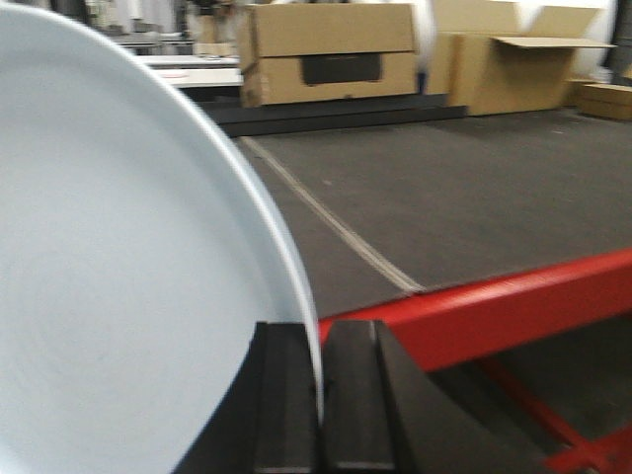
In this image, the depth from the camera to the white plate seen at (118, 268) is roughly 14.5 centimetres.
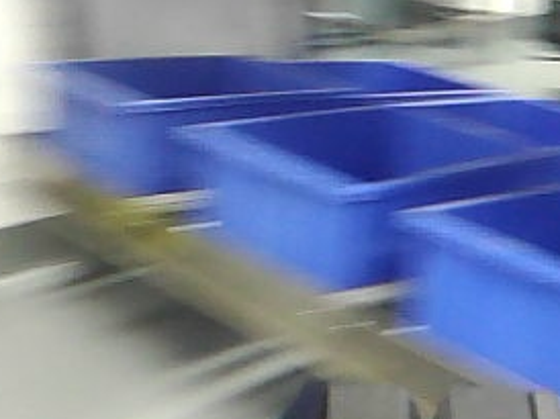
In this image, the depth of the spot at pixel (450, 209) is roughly 127.9 centimetres.
